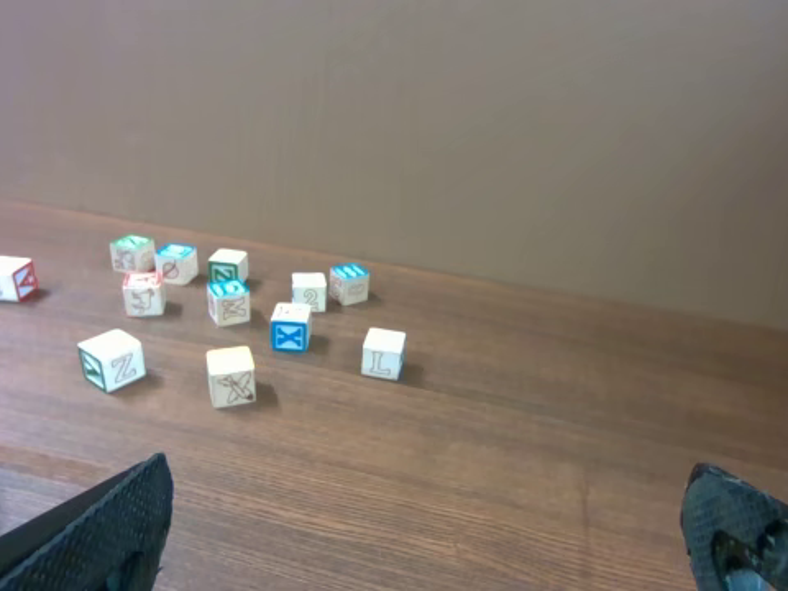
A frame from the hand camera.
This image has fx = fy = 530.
[request] the whitish double block at x=110, y=352, width
[reply] approx. 44 mm
